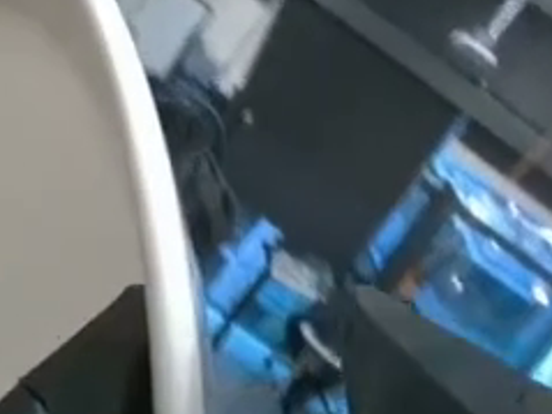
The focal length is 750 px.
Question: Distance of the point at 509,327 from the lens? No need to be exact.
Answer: 4.4 meters

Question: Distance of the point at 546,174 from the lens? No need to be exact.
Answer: 4.3 meters

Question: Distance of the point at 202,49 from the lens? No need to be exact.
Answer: 4.3 meters

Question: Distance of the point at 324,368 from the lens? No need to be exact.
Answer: 4.1 meters

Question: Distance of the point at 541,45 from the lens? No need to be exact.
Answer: 4.3 meters

